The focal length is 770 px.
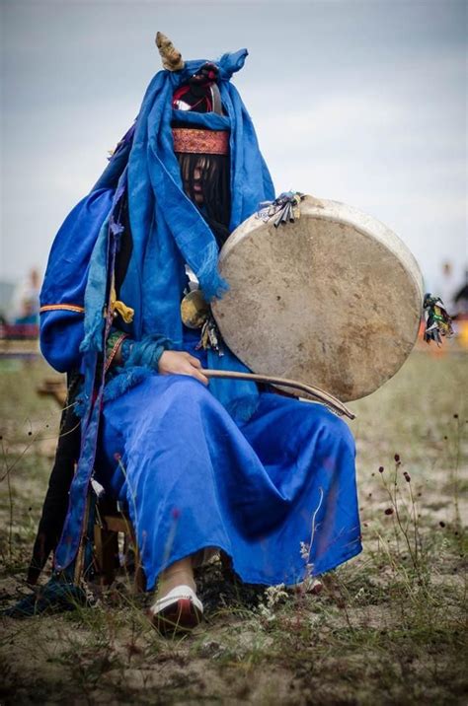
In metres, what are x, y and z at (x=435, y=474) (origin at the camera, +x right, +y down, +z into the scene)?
(1.41, 0.85, 5.38)

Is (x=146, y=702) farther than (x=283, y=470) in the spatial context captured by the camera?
No

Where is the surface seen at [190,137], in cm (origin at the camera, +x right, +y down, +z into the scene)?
(-18, -89, 319)

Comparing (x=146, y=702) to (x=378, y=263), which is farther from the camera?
(x=378, y=263)

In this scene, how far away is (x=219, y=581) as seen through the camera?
3.27m

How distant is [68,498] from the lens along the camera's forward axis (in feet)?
10.2

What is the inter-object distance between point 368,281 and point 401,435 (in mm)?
4255

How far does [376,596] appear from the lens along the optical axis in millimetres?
3057

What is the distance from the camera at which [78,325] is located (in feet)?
9.93

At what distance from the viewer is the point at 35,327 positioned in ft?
50.6

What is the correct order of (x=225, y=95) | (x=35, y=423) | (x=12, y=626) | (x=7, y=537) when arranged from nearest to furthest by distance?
1. (x=12, y=626)
2. (x=225, y=95)
3. (x=7, y=537)
4. (x=35, y=423)

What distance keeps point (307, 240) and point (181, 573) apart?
1328mm

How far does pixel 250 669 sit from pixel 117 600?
863 millimetres

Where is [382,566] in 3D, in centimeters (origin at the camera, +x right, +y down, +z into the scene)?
(67, 96, 346)

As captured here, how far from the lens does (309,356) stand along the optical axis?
10.2 feet

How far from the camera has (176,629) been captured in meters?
2.49

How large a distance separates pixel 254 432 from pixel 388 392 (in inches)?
307

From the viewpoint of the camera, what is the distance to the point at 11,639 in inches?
102

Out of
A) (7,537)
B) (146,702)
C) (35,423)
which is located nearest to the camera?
(146,702)

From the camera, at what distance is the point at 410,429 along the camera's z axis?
23.7 feet

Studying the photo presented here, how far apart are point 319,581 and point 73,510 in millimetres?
1014

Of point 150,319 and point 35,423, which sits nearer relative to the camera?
point 150,319

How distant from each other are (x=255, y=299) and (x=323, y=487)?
2.60 feet
